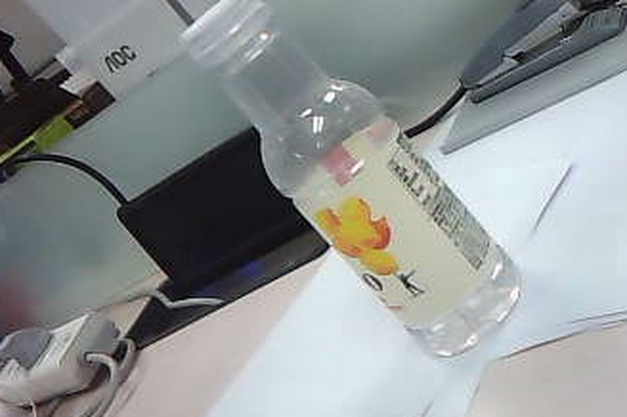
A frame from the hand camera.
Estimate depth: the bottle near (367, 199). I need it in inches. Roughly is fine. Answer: Somewhere near 16 inches.
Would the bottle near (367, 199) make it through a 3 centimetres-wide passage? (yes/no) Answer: no
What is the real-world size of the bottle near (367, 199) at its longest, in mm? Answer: 203 millimetres end to end.
